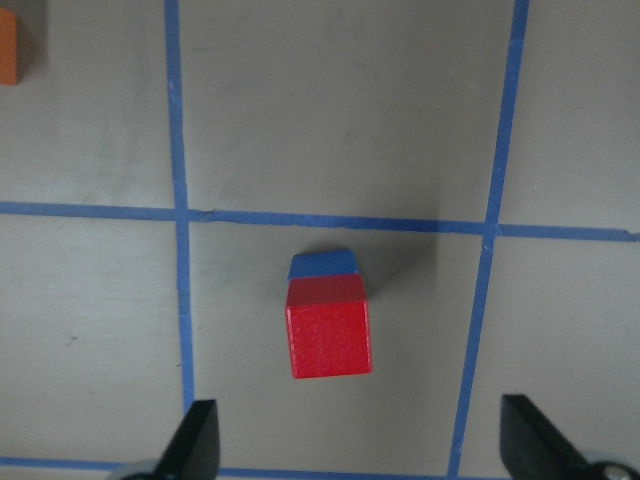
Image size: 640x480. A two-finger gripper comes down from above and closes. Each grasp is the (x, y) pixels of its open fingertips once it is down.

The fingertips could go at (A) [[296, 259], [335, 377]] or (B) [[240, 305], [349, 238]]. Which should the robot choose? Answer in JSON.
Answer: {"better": "A", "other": "slips"}

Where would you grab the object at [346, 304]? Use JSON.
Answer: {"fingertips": [[274, 325], [383, 312]]}

